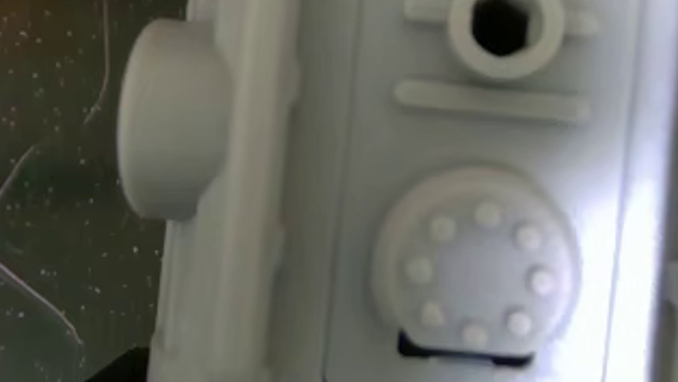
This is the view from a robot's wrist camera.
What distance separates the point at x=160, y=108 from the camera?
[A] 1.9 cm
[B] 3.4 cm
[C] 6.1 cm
C
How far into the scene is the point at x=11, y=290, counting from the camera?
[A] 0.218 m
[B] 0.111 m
B
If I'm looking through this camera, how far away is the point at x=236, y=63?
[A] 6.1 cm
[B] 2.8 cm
A
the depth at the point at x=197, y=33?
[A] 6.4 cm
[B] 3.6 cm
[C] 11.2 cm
A
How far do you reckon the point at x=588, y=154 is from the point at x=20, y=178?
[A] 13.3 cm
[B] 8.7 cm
B
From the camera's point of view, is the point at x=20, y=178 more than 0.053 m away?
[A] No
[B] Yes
B
